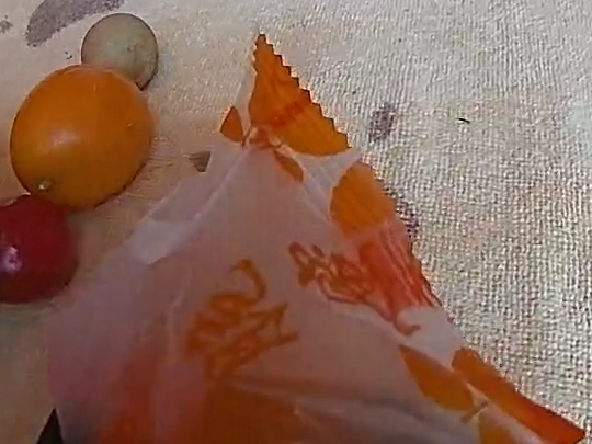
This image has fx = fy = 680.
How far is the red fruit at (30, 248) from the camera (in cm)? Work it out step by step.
Actual span ≈ 2.8 cm
Edges: (23, 304), (38, 197)
Apparent span = √((38 - 23)² + (304 - 197)²) = 108 px
Depth = focal length · actual span / apparent span = 680 · 2.8 / 108 = 17.6 cm
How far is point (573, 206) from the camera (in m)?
0.148
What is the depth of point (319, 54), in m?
0.204
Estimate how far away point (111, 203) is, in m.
0.189
